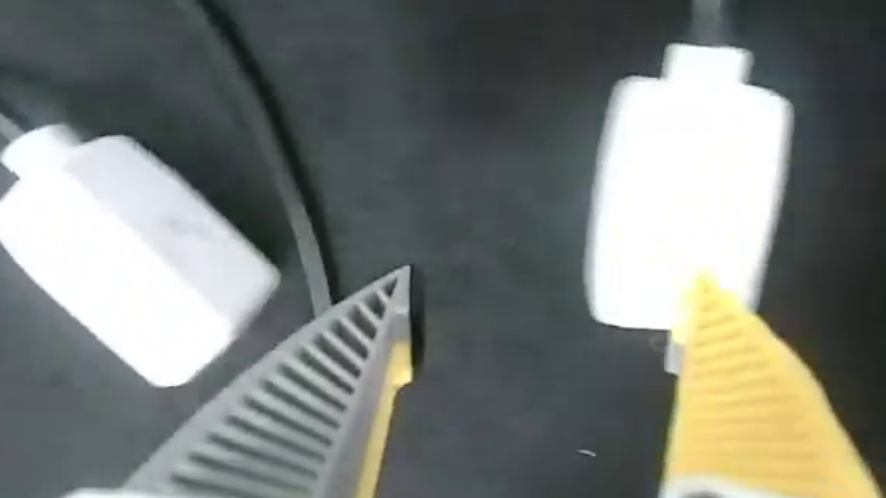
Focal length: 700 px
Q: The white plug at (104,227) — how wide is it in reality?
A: Approximately 33 millimetres.
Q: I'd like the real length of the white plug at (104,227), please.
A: Approximately 56 millimetres.
